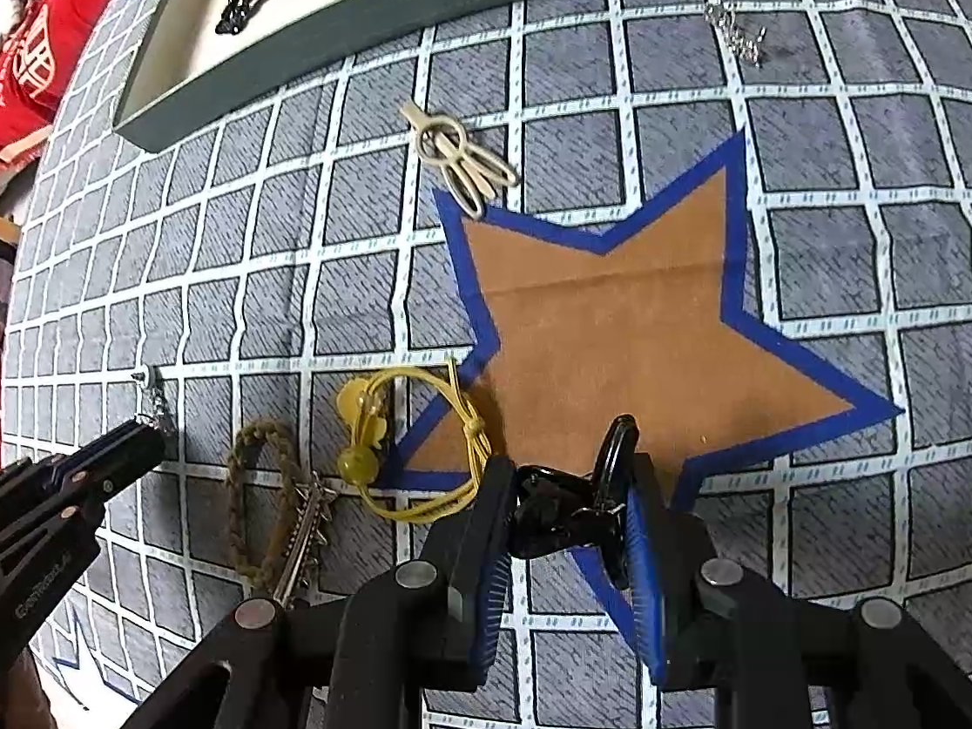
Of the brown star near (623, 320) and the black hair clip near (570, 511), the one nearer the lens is the black hair clip.
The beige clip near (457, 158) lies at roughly 18 cm from the camera.
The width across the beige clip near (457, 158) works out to 2 cm.
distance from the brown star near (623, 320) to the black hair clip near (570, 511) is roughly 6 cm
